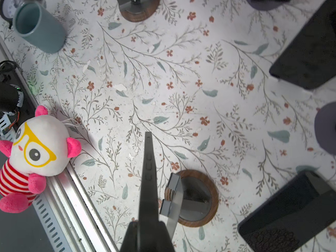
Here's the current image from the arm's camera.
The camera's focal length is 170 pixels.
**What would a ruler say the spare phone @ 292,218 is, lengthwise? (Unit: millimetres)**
148 mm

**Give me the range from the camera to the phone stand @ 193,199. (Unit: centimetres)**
28.9 cm

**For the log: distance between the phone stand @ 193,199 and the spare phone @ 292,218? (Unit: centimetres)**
15.0 cm

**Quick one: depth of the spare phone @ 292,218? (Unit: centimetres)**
26.5 cm

